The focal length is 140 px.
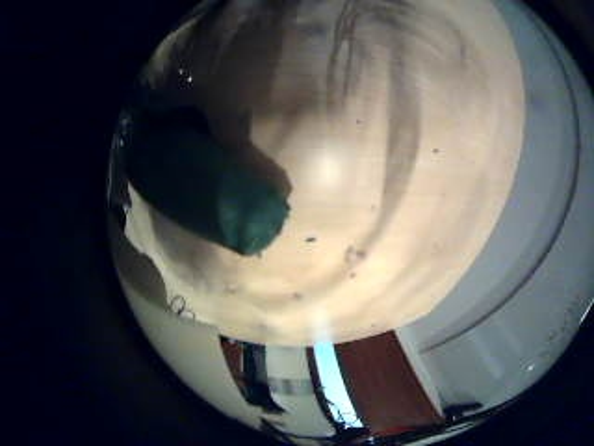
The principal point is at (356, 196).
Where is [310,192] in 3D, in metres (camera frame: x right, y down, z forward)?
(-0.019, -0.002, 0.055)

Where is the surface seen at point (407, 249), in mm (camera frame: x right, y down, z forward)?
(35, 37, 90)

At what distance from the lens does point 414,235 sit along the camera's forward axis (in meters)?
0.09

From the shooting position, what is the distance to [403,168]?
0.06 metres

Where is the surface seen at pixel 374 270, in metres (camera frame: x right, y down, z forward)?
(0.012, 0.052, 0.090)

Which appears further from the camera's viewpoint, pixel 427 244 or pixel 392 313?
pixel 392 313

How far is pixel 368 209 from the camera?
0.217 ft

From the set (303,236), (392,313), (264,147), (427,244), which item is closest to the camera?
(264,147)

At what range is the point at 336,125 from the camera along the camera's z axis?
4.7 cm

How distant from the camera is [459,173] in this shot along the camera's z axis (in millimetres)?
76

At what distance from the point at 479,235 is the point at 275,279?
0.21 m

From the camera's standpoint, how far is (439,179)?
0.07 metres

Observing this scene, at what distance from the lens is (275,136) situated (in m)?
0.04

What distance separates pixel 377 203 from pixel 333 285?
0.07m

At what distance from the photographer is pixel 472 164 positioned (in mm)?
76

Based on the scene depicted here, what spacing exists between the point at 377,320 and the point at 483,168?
0.715ft

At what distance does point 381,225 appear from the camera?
0.07 metres

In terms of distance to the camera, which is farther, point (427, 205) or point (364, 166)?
point (427, 205)

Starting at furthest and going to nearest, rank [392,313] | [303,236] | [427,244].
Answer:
1. [392,313]
2. [427,244]
3. [303,236]

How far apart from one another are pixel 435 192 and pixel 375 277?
0.241 feet

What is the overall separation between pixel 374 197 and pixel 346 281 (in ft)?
0.21

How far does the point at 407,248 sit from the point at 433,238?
24 millimetres
